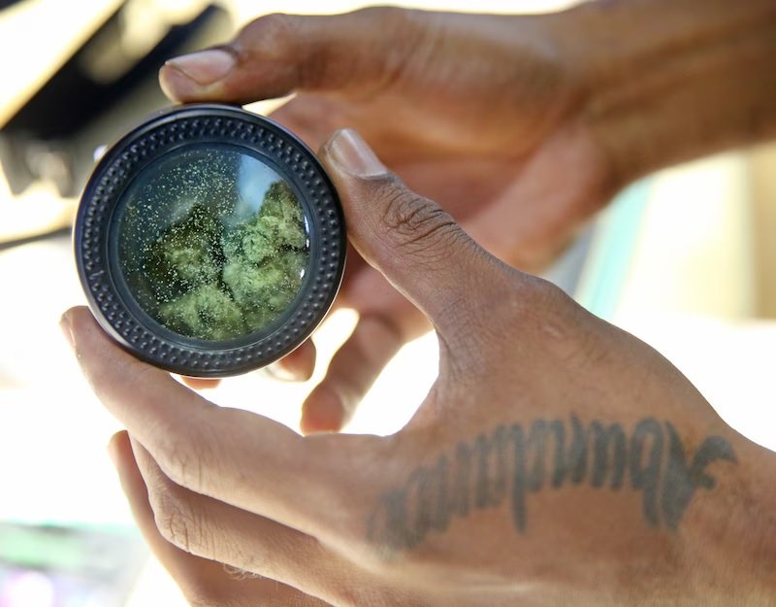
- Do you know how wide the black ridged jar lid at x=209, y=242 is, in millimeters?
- Just about 69 mm.
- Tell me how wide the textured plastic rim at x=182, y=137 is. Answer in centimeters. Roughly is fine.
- Probably around 7 cm.
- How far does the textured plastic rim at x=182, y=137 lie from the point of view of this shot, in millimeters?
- It's about 322 mm away.
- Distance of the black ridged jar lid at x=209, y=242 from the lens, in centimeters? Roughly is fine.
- Maybe 32 cm.
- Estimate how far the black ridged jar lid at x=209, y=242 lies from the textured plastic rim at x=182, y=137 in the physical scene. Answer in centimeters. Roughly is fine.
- Roughly 3 cm.
